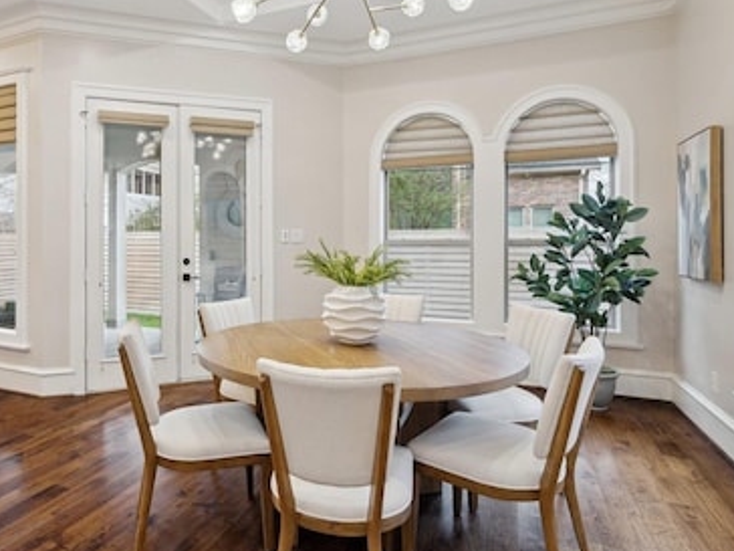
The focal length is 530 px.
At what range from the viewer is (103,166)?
3.79 meters

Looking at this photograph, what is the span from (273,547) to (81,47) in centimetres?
366

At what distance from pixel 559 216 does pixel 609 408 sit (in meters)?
1.35

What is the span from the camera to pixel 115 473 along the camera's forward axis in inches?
101

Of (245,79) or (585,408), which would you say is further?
(245,79)

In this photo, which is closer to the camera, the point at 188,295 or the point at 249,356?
the point at 249,356

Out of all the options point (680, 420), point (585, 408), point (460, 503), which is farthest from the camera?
point (680, 420)

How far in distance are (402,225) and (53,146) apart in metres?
2.95

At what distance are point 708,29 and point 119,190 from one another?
4.05m

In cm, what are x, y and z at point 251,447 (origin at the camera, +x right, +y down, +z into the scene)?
(-45, 63, 198)

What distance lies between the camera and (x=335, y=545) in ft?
6.94

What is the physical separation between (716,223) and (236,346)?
2798 millimetres

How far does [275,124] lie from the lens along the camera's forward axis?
172 inches

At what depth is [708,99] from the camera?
11.5 feet

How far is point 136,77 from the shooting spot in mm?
3816

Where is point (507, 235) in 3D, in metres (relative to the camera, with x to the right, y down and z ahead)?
(1.08, -0.35, 4.55)

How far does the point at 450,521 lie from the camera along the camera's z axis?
241 centimetres

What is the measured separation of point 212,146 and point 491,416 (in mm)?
2993

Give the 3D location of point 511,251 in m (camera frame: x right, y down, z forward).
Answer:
(1.11, -0.22, 4.58)

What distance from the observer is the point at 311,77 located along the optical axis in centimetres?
454

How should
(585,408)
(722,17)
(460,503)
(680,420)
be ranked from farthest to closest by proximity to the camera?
(680,420) > (722,17) > (460,503) > (585,408)

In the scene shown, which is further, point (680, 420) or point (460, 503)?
point (680, 420)

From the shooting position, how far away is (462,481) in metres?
1.95
